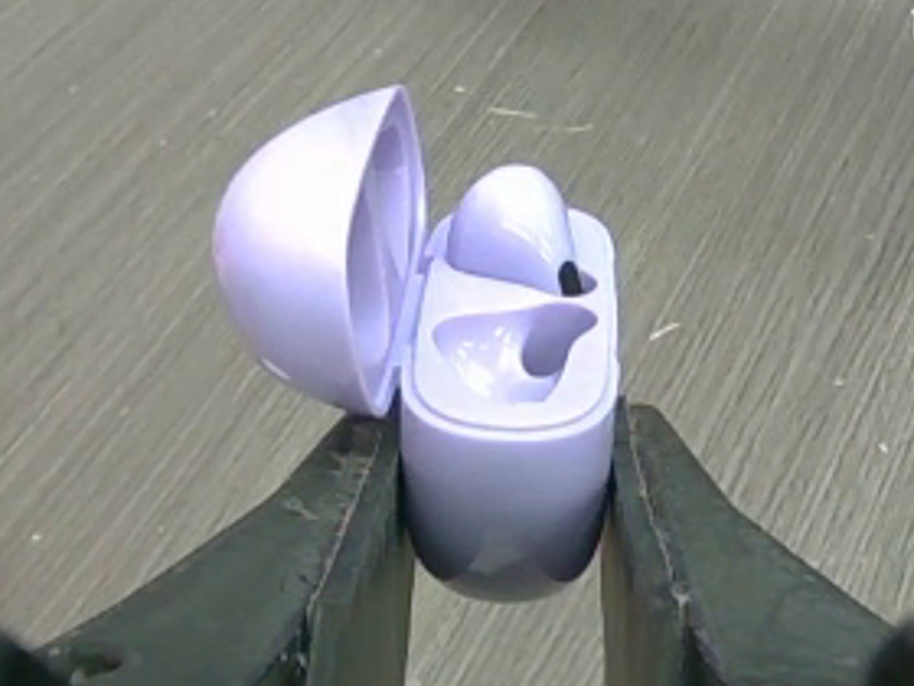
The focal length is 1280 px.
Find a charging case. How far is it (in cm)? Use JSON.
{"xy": [344, 295], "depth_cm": 11.1}
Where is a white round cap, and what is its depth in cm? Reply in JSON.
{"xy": [324, 213], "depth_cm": 11.5}
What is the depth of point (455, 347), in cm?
12.6
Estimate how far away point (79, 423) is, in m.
0.372
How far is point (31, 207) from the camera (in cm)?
44.4
